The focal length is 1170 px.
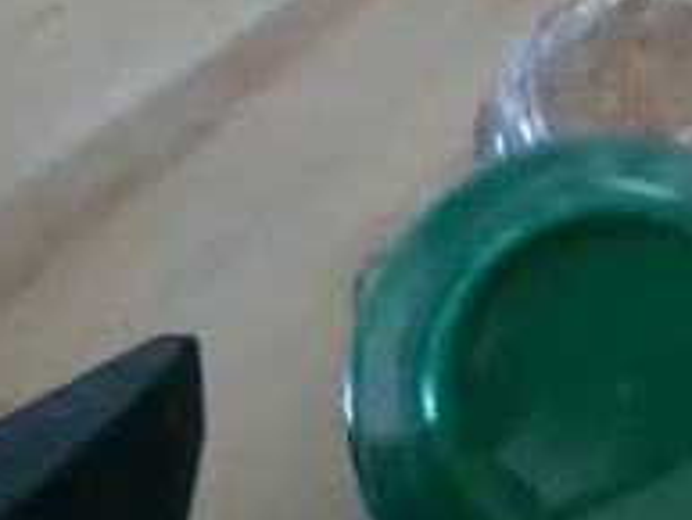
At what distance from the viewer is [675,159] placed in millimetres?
97

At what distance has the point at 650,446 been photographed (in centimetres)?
9.2

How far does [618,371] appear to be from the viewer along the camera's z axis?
3.69 inches

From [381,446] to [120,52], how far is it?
14.3cm

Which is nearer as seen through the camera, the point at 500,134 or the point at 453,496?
the point at 453,496

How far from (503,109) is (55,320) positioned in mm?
90

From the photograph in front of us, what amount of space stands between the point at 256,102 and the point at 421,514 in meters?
0.135

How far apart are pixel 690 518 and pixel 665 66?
8.0 centimetres

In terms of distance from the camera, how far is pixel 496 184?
9.7 cm

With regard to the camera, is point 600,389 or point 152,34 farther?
point 152,34

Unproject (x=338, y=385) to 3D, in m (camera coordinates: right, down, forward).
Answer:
(-0.001, 0.021, 0.202)

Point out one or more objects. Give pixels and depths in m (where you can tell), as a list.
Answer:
- green-lidded spice jar (618, 410): 0.093 m
- cork-topped glass jar (618, 77)

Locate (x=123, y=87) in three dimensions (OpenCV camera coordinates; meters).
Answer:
(-0.041, -0.032, 0.218)

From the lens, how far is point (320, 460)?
198 mm

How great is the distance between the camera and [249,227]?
8.26 inches

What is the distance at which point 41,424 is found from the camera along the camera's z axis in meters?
0.086

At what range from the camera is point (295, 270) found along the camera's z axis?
20.7 cm

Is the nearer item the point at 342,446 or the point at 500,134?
the point at 500,134
